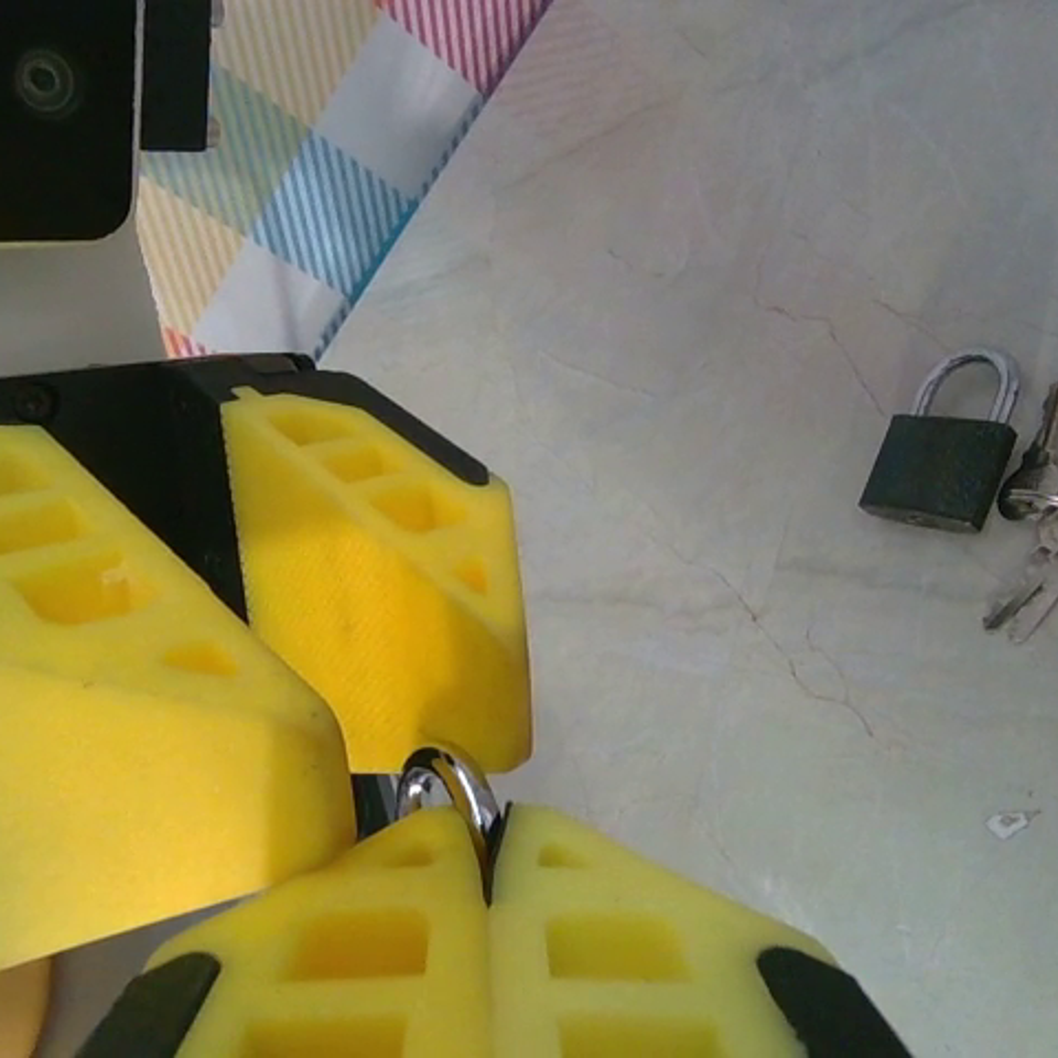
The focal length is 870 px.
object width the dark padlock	32 millimeters
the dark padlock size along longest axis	52 millimeters
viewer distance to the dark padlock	225 millimeters
